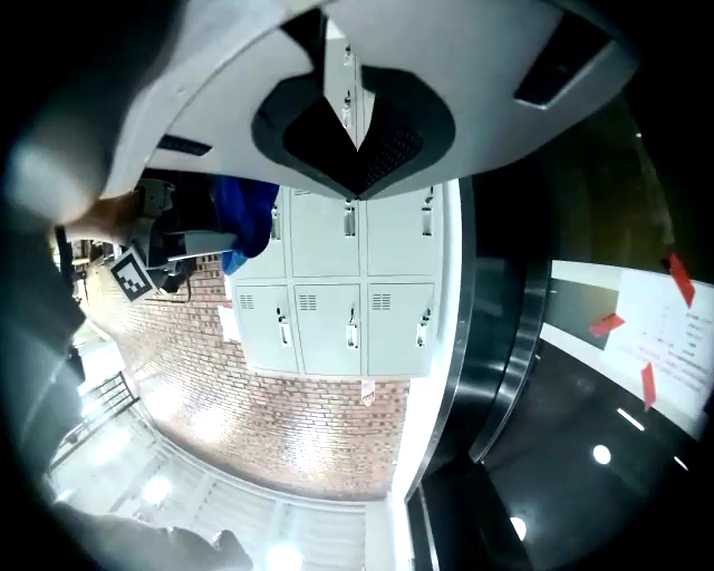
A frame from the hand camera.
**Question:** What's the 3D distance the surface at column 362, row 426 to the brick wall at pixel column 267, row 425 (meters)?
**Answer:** 1.06 metres

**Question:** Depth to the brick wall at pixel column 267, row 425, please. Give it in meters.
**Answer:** 1.41 metres

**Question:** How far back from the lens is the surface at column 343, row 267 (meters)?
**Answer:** 0.63 metres

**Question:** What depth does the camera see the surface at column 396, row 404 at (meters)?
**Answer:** 1.26 metres

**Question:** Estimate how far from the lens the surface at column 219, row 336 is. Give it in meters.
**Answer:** 1.22 metres

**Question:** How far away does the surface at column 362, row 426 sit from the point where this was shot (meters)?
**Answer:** 1.33 metres

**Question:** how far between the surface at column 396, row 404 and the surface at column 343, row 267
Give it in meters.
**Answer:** 1.33 metres

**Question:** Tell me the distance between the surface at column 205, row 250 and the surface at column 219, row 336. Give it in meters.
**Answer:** 1.55 metres

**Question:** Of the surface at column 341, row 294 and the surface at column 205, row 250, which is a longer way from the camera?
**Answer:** The surface at column 341, row 294

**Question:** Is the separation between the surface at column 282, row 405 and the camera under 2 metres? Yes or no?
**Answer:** Yes

